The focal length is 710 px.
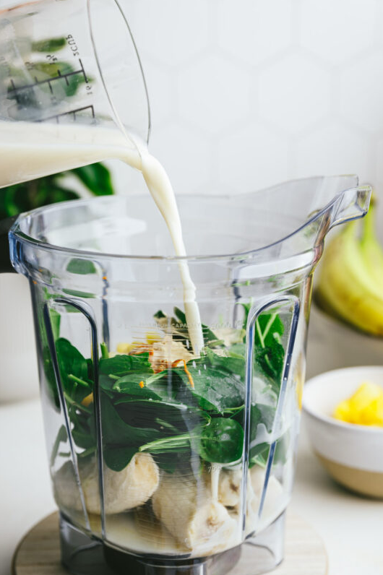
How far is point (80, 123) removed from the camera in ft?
1.70

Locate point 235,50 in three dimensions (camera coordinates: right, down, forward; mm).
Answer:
(66, -356, 1080)

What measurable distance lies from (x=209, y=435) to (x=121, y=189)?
0.70 meters

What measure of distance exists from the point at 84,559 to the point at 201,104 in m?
0.73

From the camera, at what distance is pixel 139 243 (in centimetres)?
65

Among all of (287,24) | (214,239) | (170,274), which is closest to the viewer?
(170,274)

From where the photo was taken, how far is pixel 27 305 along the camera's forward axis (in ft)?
3.00

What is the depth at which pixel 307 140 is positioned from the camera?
1134mm

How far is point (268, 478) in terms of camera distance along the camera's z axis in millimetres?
540

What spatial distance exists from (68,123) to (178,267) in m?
0.14

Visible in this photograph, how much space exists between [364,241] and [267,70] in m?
0.30

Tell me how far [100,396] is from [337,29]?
0.82m

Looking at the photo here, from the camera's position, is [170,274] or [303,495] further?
[303,495]

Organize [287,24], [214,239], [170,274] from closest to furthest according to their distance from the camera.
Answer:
[170,274], [214,239], [287,24]

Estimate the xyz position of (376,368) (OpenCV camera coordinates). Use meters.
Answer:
(0.22, 0.10, 0.86)

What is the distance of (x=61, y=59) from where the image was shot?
0.51 m

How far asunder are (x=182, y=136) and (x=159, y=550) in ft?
2.41

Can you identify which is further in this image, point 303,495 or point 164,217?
point 303,495

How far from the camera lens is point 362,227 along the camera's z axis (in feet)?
3.64

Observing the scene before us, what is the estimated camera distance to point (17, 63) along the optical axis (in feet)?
1.68

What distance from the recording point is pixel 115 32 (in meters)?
0.53

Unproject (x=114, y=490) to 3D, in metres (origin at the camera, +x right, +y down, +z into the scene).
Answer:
(-0.05, 0.14, 0.50)

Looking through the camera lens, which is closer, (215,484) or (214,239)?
(215,484)
